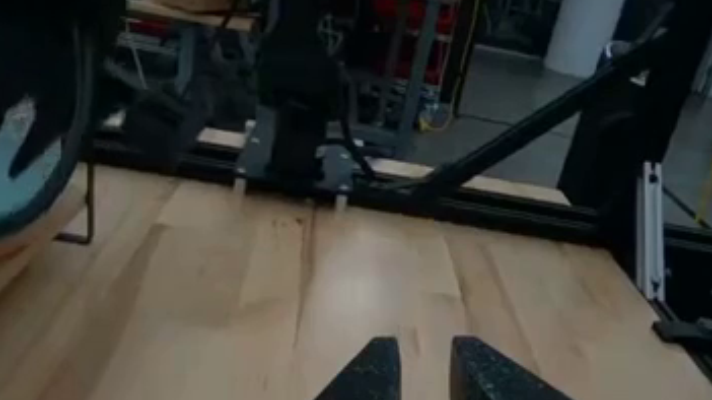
[request] Estimate the true distance between the spot at [471, 202] and the spot at [418, 267]. Round it. Tell me briefly.
[reply] Around 17 cm.
[request] Work out how far the spot at [143, 39] is from the camera's viewpoint. Round it. Tell me briefly.
[reply] 330 cm from the camera.
[request] What's the camera's distance to the spot at [471, 202]? Round it. Tell me briefly.
[reply] Approximately 76 cm.
